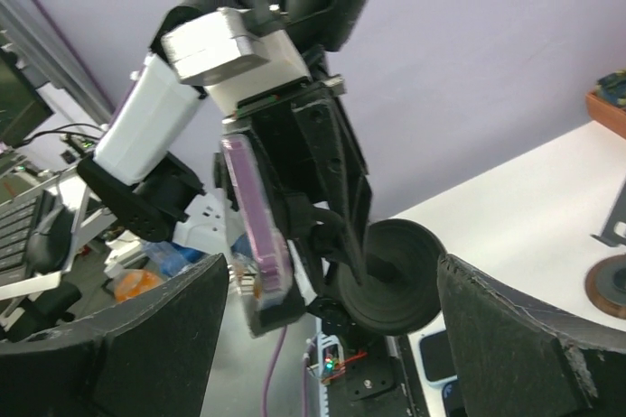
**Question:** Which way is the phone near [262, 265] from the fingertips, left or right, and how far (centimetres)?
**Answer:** Close to 2.7 centimetres left.

